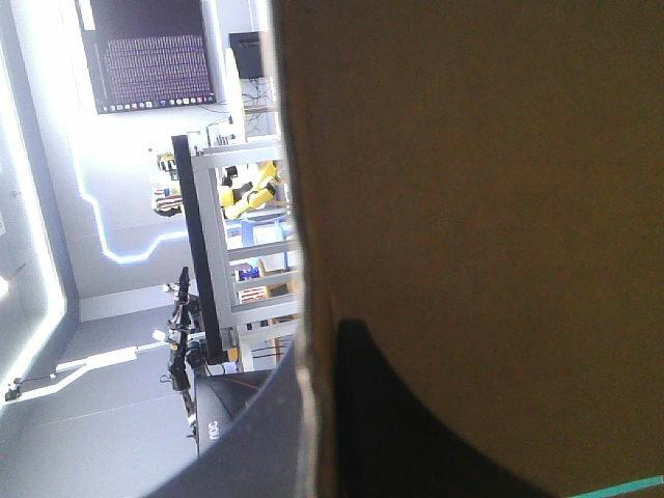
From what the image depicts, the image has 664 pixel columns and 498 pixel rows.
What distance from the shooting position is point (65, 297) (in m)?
4.779

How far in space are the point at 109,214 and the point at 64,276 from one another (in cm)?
69.4

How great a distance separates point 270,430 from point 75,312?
539.6 centimetres

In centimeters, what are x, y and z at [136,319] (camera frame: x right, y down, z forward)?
(-181.4, 90.8, 489.6)

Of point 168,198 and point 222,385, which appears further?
point 168,198

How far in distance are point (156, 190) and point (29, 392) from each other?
1659mm

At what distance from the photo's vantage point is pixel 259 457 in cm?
6.7

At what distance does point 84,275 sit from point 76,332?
530 millimetres

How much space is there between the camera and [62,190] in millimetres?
4717

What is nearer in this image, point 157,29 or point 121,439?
point 121,439

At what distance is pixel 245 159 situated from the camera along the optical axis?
1.906 meters

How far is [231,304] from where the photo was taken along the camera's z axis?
6.443 feet

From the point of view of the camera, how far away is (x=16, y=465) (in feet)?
11.471

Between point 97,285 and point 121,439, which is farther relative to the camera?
point 97,285

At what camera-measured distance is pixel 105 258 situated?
4905 millimetres

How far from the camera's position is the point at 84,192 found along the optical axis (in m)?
4.761

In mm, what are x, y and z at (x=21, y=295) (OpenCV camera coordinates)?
(-2579, 604, 4366)

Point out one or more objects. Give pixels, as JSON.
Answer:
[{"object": "board", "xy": [477, 156]}]
